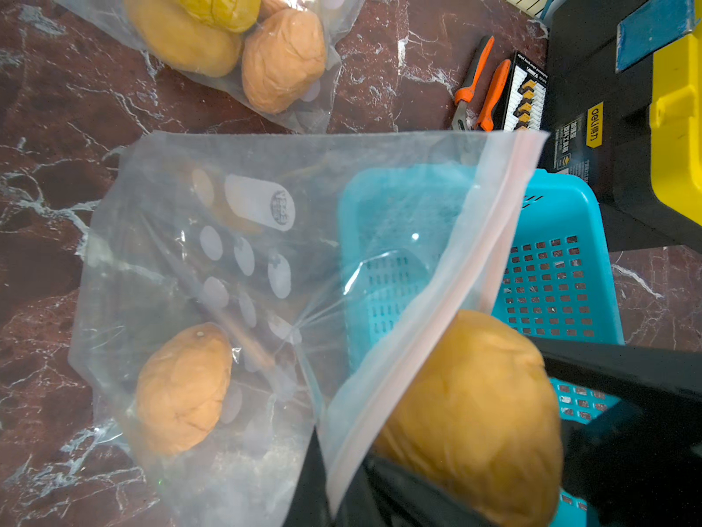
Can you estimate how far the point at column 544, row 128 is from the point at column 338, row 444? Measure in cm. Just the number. 49
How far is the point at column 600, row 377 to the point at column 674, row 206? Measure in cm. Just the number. 31
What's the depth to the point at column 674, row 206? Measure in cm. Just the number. 29
